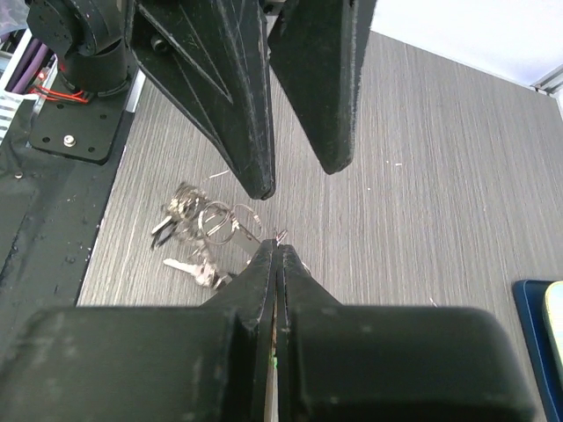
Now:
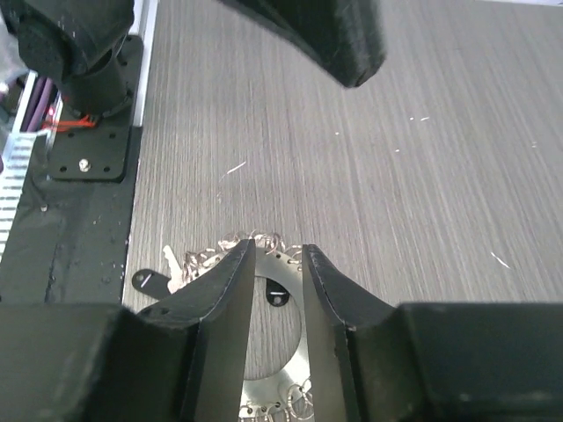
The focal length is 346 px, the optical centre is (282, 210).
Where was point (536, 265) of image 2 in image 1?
hidden
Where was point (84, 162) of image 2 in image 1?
[70, 137]
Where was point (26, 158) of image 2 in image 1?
[8, 120]
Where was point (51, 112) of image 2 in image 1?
[41, 76]
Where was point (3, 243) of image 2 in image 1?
out of view
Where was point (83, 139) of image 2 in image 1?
[72, 113]
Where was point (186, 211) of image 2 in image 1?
[163, 207]
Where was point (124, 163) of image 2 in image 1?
[110, 147]
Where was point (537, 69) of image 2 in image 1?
[501, 141]
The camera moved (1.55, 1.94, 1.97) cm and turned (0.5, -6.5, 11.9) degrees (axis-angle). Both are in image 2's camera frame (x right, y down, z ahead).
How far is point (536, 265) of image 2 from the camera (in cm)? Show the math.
Match in image 1: hidden, so can't triangulate
Estimated depth: about 35.9 cm
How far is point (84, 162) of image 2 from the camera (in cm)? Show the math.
Match in image 1: (70, 137)
Lens distortion: small
Without the rotation = (70, 137) rotated by (-0.5, 6.5, -11.9) degrees = (111, 183)
Parallax in x = 111 - 84 = 27 px
Pixels from centre = 111 - 282 = -171 px
Depth = (focal length * move right - pixels from centre * move ahead) / parallax = (346 * 1.55 - (-171) * 1.97) / 27 = (536.3 - (-336.87)) / 27 = 873.17 / 27 = 32.3 cm
